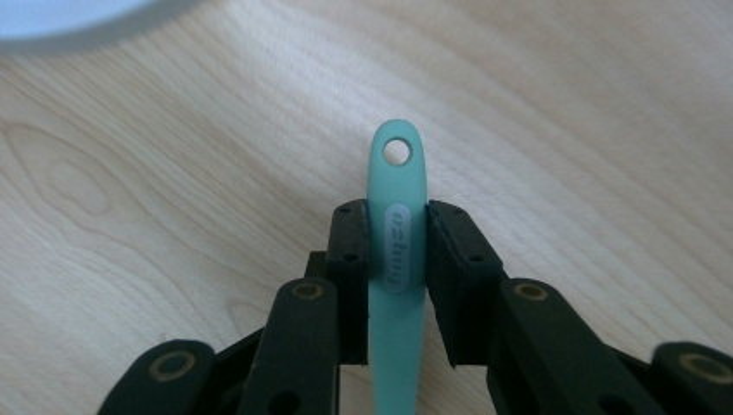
How far does the camera sit from the mint-green handle at pixel x=398, y=227? Report lengths in mm. Number only. Answer: 99
the spot at pixel x=189, y=317 further than 80 millimetres from cam Answer: Yes
How far away from the viewer does the spot at pixel x=538, y=85 sit? Report lengths in mm. Number only. Answer: 129
Estimate depth: the spot at pixel x=427, y=332. Report lengths in mm. Number only. Answer: 119
So how far is the mint-green handle at pixel x=398, y=227 from the spot at pixel x=538, y=85? Report lengths in mm. Number only. Answer: 76
Check: the spot at pixel x=154, y=144 nearer than 59 millimetres to camera? Answer: No
Find the real distance, not the image one, between the spot at pixel x=427, y=332 and the spot at pixel x=638, y=130. Report lengths in mm. Number only. Answer: 101
If I'm looking through this camera, how far away is the spot at pixel x=507, y=220? Report lengths in mm. Number only. Answer: 131
